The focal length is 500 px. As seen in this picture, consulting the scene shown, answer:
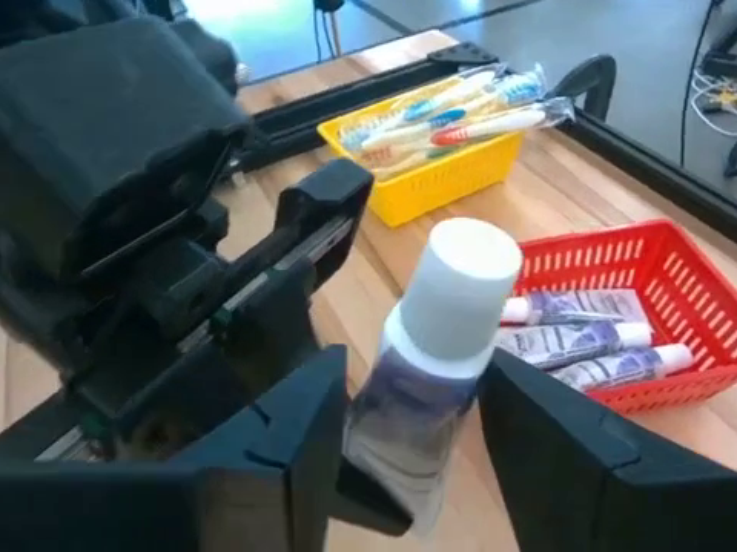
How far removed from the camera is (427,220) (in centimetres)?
42.3

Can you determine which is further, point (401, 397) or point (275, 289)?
point (275, 289)

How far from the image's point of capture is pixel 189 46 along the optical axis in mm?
118

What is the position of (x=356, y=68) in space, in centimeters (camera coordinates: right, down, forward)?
(-1.4, -26.3, 62.8)

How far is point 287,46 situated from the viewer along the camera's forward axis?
8.187 ft

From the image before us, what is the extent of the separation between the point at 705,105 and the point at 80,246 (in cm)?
247.3

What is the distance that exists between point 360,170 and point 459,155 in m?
0.223

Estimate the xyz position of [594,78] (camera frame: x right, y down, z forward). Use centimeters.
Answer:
(23.3, -20.2, 50.6)

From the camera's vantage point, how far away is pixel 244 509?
47 millimetres

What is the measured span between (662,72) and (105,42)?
8.832ft

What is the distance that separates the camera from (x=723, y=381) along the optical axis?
0.251m

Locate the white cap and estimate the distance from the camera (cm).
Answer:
(462,269), 8.4 cm

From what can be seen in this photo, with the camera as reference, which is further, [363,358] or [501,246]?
[363,358]

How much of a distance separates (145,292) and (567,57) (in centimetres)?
273.2

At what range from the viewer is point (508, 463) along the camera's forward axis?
0.086 metres

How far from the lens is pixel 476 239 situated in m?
0.090

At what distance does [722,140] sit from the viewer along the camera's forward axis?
5.967 feet

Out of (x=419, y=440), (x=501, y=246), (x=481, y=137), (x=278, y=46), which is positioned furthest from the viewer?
(x=278, y=46)
